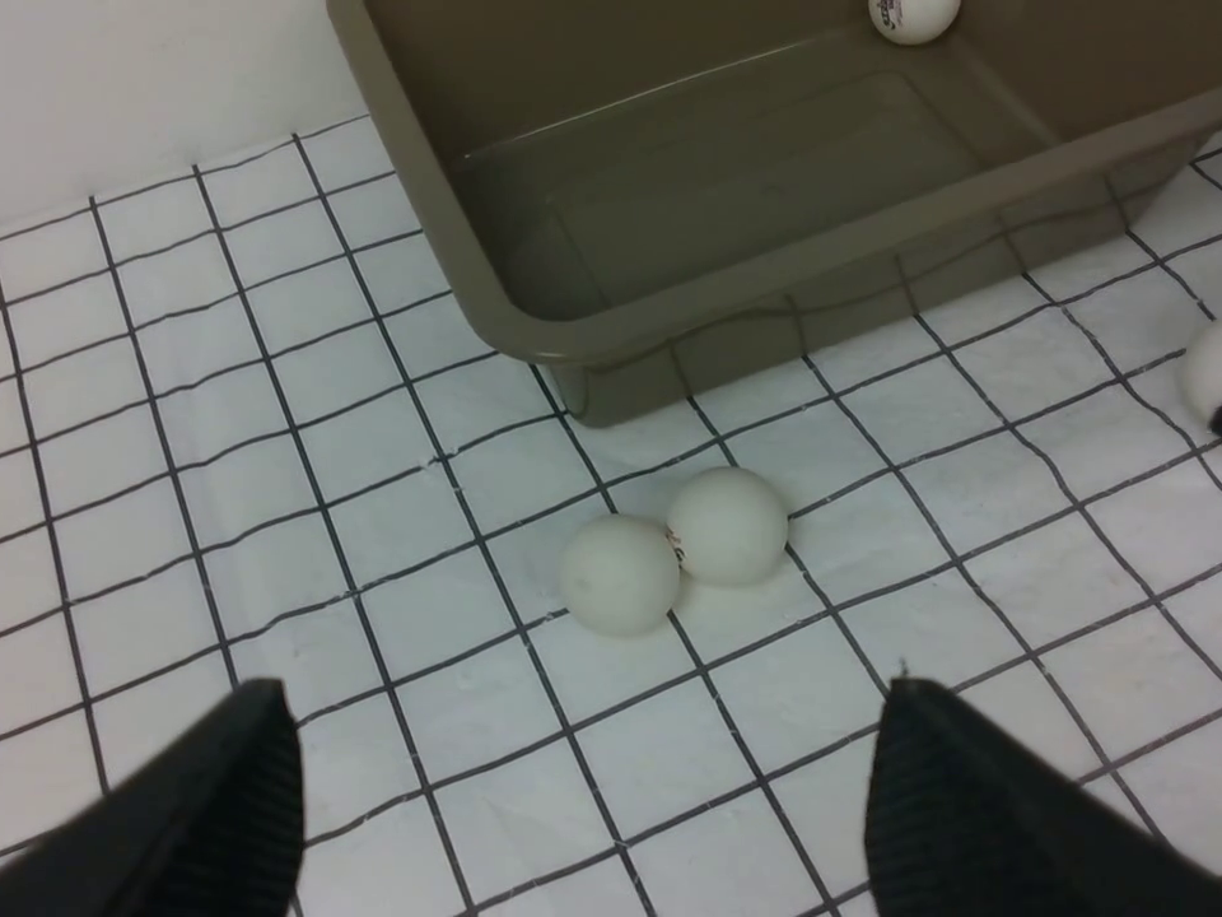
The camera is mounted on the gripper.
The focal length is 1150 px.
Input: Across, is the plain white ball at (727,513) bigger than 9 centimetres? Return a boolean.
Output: False
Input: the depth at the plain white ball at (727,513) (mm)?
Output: 369 millimetres or so.
